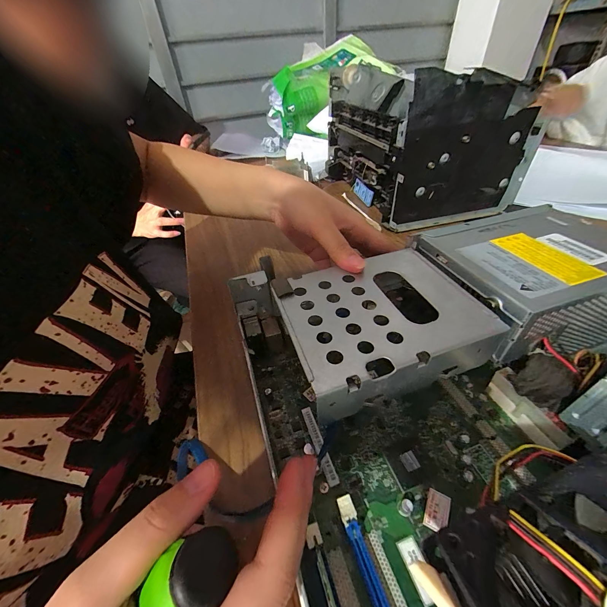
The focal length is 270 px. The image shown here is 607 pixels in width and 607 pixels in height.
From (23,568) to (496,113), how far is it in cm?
57.1

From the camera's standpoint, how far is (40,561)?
14.9cm

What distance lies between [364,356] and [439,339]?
0.047 metres

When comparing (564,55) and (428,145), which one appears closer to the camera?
(428,145)

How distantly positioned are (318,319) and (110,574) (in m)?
0.145

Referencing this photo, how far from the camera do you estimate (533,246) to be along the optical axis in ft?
0.725

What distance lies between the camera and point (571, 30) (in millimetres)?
1277

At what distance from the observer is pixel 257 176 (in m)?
0.263

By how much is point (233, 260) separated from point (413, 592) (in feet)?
1.204

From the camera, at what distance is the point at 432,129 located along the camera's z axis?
33.4cm

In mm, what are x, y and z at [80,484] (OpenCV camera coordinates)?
(-137, 111, 168)

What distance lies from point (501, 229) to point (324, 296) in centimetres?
17.3

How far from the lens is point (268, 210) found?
26.4cm

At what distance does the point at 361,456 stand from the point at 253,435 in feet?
0.261

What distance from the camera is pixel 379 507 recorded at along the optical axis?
6.42 inches

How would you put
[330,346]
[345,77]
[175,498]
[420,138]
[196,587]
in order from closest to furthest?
[196,587], [175,498], [330,346], [420,138], [345,77]

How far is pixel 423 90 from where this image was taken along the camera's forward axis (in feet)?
1.017

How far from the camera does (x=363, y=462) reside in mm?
181

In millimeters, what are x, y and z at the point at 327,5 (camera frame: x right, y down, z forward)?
(117, -1446, 1328)

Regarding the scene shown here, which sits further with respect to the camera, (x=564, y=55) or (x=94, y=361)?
(x=564, y=55)

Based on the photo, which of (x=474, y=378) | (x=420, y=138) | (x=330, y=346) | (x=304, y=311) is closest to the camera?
(x=330, y=346)

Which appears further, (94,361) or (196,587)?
(94,361)

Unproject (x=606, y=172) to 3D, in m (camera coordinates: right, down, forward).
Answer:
(0.567, -0.244, 0.512)
